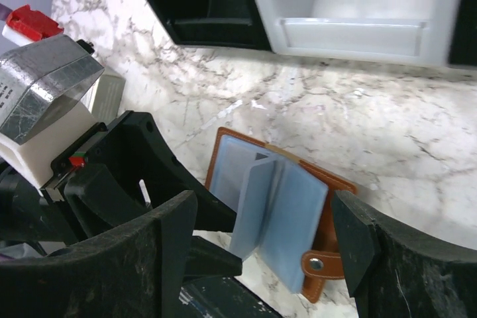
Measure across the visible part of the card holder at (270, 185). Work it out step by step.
True span ≈ 9.4 cm
Opposite edges: (257, 251), (302, 160)
Apparent span = sqrt((302 - 257)^2 + (251 - 160)^2) = 102 px
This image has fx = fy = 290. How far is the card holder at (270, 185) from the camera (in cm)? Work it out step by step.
Distance from the camera = focal length * true span / apparent span = 290 * 9.4 / 102 = 26.7 cm
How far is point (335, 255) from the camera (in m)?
0.20
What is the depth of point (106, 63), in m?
0.41
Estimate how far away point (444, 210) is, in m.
0.20
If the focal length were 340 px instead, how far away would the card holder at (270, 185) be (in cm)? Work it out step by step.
Distance from the camera = focal length * true span / apparent span = 340 * 9.4 / 102 = 31.3 cm
